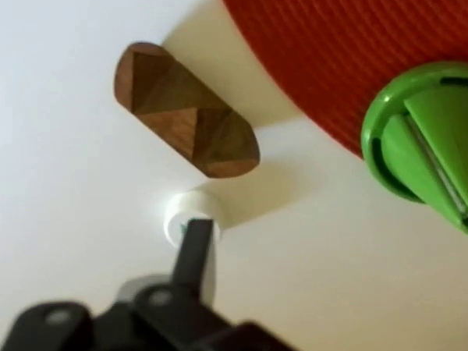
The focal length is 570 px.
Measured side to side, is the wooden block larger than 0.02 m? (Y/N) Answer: Y
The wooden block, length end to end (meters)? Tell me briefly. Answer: Around 0.074 m, longest side.
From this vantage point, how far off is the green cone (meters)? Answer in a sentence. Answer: The camera is 0.219 m from the green cone.
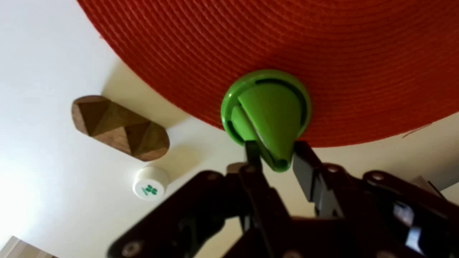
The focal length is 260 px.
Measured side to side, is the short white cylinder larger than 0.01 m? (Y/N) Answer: Y
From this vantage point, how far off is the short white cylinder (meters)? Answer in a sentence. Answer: The camera is 0.236 m from the short white cylinder.
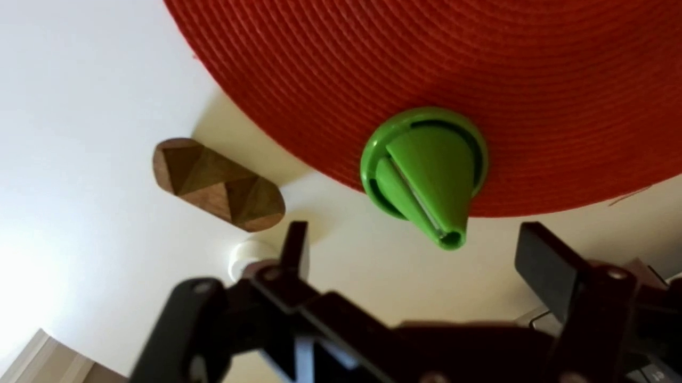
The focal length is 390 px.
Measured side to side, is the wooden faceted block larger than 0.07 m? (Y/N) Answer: N
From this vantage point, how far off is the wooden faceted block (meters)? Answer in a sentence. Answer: The camera is 0.208 m from the wooden faceted block.
